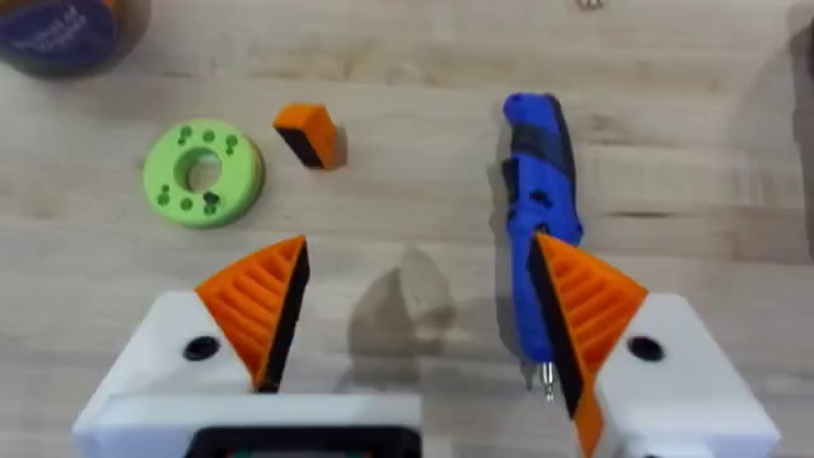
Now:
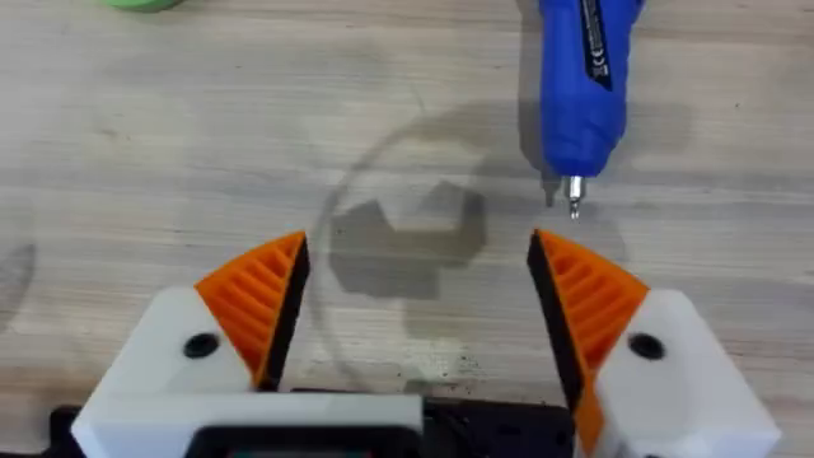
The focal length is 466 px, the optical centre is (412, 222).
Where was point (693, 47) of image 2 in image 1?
[629, 258]
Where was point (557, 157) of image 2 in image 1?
[529, 346]
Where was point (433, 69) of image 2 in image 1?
[426, 273]
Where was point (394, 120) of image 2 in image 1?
[395, 313]
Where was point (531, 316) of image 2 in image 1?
out of view
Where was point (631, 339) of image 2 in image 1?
on the gripper
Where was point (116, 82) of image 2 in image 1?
[169, 281]
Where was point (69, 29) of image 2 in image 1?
[140, 241]
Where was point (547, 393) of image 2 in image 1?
out of view
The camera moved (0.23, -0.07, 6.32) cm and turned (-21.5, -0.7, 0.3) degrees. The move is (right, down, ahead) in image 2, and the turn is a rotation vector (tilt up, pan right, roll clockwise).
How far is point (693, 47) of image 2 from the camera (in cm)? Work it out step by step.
Same point in image 1: (629, 258)
Lens distortion: small
Corrected for the turn = (629, 258) rotated by (21.5, 0.7, -0.3) degrees = (645, 77)
Shift in x = 645 − 693 = -48 px
Pixels from centre = 645 − 412 = 233 px
Depth = (focal length × move right − pixels from centre × move ahead) ÷ shift = (466 × 0.23 − 233 × 6.32) ÷ (-48) = (107.18 − 1472.56) ÷ (-48) = -1365.38 ÷ (-48) = 28.4 cm
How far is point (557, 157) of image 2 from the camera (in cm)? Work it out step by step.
Same point in image 1: (529, 346)
Lens distortion: small
Corrected for the turn = (529, 346) rotated by (21.5, 0.7, -0.3) degrees = (532, 168)
Shift in x = 532 − 557 = -25 px
Pixels from centre = 532 − 412 = 120 px
Depth = (focal length × move right − pixels from centre × move ahead) ÷ shift = (466 × 0.23 − 120 × 6.32) ÷ (-25) = (107.18 − 758.4) ÷ (-25) = -651.22 ÷ (-25) = 26.0 cm
